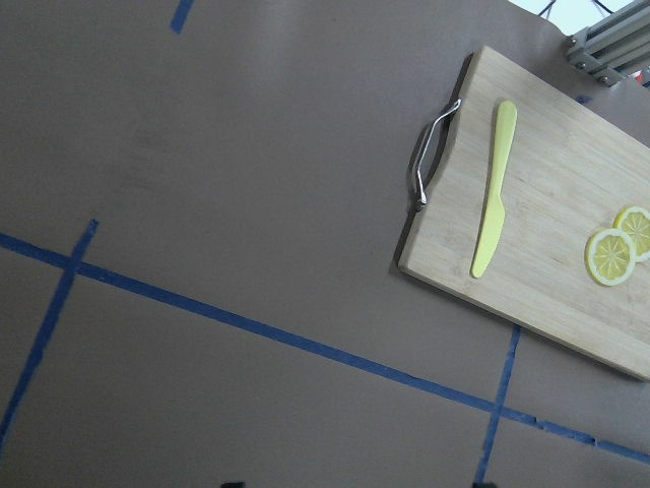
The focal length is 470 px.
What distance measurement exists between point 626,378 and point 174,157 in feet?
1.693

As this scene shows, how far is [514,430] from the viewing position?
0.466 m

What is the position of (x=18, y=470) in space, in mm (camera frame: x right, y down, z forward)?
(-222, 162, 340)

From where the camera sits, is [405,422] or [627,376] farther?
[627,376]

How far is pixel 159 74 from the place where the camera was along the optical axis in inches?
15.23

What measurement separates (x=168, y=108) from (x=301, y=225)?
0.146 metres

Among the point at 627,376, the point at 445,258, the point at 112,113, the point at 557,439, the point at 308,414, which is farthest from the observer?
the point at 627,376

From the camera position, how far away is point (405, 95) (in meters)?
0.452

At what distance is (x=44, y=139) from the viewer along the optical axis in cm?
35.9

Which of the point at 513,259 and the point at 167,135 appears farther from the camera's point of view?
the point at 513,259

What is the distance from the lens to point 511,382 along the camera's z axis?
468 mm

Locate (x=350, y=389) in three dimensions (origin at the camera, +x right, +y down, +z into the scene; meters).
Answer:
(0.022, 0.127, 0.418)

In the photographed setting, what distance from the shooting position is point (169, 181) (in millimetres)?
384

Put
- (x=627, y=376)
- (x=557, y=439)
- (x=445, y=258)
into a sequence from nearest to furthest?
(x=445, y=258), (x=557, y=439), (x=627, y=376)

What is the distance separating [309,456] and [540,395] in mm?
245

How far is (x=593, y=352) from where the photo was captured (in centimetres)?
48.2

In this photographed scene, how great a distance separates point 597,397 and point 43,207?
0.554 meters

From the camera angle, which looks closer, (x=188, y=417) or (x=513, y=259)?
(x=188, y=417)

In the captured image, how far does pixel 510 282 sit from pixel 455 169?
0.122m

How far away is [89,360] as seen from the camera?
359mm

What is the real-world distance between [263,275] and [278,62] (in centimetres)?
18.8

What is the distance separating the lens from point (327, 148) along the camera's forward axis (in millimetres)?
426

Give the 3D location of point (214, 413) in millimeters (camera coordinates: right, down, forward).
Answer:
(-90, 135, 383)
